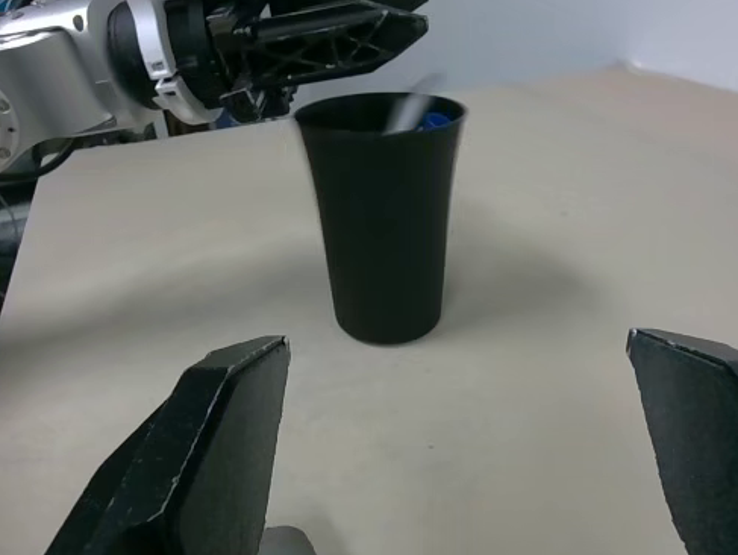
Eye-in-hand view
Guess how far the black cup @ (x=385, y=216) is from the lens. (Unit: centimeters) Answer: 25.3 cm
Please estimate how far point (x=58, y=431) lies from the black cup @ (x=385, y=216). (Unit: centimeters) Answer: 17.0 cm
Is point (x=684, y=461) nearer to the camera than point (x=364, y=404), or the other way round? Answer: point (x=684, y=461)
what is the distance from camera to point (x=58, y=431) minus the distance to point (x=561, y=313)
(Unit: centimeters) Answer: -4.9 cm
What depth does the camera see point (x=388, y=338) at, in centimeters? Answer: 29.3 cm
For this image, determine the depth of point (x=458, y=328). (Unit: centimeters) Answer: 30.5 cm
